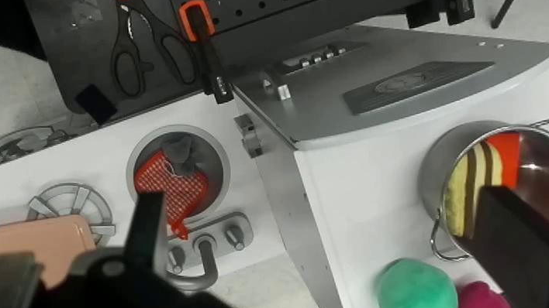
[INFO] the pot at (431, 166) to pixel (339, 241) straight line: 10.8 cm
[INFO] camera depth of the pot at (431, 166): 53.1 cm
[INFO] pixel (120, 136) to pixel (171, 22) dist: 32.6 cm
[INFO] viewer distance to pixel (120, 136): 86.9 cm
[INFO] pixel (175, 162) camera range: 90.7 cm
